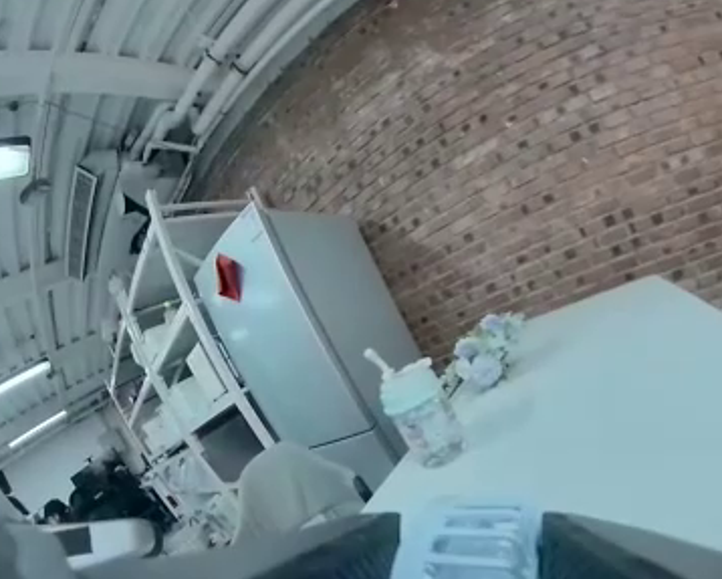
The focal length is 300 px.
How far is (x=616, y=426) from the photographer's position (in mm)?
251

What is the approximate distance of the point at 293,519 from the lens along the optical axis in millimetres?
881

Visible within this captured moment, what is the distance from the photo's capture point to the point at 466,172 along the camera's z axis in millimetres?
1234

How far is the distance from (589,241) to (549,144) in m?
0.42

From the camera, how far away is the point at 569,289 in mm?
1037

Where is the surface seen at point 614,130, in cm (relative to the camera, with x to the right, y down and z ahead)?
(87.1, -66.6, 86.3)

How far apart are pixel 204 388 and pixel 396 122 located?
5.111ft

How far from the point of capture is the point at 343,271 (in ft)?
4.18

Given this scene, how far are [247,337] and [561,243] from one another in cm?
127.8

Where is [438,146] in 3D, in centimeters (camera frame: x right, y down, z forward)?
(30.1, -63.0, 129.0)

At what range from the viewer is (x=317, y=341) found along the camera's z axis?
1.01m

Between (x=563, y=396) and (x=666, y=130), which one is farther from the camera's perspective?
(x=666, y=130)

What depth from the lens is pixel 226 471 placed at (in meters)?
1.75

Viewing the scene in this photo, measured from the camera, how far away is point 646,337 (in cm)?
39.6

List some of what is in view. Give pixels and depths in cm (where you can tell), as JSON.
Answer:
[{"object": "clear bottle", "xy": [424, 412]}, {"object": "brick wall", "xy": [674, 103], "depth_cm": 70.4}]

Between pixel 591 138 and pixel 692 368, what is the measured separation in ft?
3.45

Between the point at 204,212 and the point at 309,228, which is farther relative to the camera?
the point at 204,212

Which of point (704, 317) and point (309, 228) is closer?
point (704, 317)
